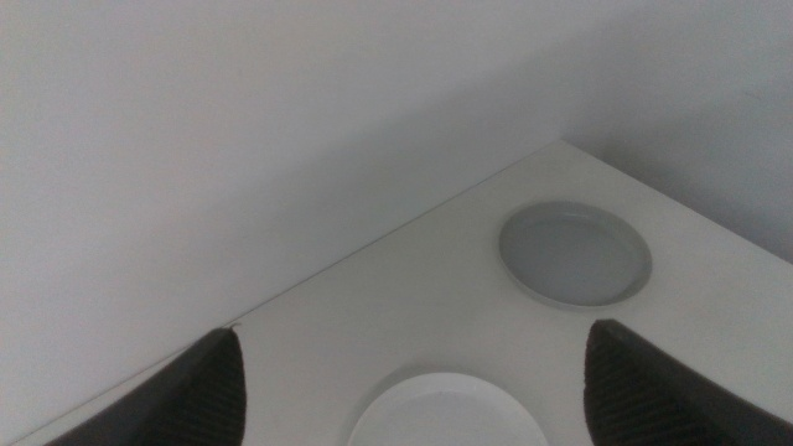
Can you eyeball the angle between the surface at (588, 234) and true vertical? 84 deg
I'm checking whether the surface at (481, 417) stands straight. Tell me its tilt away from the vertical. 88 deg
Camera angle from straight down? 48 deg
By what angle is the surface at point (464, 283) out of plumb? 90 deg
